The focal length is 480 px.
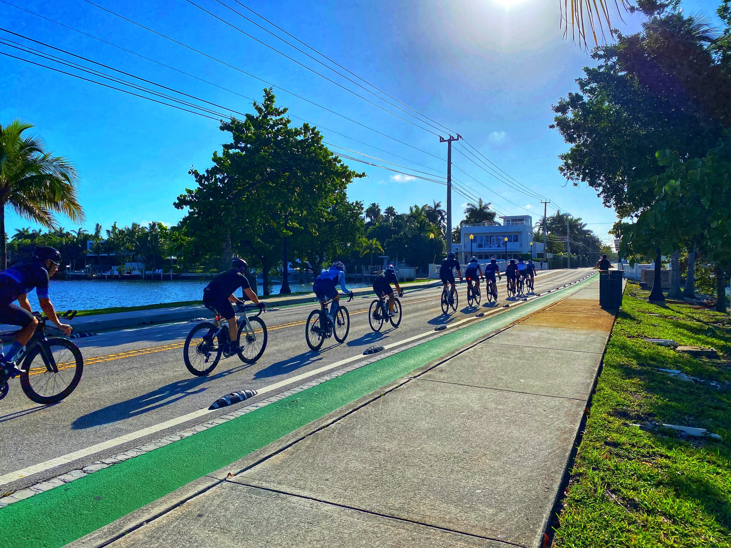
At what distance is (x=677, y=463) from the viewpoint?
3924 mm

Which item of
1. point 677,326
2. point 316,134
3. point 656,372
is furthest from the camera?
point 316,134

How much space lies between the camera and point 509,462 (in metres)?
3.90

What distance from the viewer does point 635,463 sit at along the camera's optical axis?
12.8 feet

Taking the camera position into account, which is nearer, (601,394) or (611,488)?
(611,488)

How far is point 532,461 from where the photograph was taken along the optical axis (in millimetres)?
3908

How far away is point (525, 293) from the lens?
27.8m

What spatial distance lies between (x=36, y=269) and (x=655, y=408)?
7.43 metres

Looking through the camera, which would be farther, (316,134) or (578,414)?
(316,134)

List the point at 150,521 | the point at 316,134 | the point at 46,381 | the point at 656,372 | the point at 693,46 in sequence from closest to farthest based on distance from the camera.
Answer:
the point at 150,521
the point at 46,381
the point at 656,372
the point at 693,46
the point at 316,134

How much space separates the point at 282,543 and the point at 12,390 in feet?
18.5

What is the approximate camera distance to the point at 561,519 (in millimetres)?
3074

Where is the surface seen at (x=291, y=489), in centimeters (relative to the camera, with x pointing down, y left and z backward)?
(154, 53, -343)

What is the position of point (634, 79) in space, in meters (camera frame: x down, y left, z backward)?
(-6.00, -8.31, -14.85)

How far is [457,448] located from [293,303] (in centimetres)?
1922

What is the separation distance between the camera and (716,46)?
465 inches

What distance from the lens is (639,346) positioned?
9.78 meters

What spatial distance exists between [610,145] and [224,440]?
16398 mm

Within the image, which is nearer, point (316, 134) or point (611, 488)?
point (611, 488)

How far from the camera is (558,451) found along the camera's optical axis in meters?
4.10

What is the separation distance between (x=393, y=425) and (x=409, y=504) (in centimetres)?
151

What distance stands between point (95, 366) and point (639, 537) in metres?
8.06

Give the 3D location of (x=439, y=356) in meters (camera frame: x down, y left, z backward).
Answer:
(1.52, -1.37, -8.89)
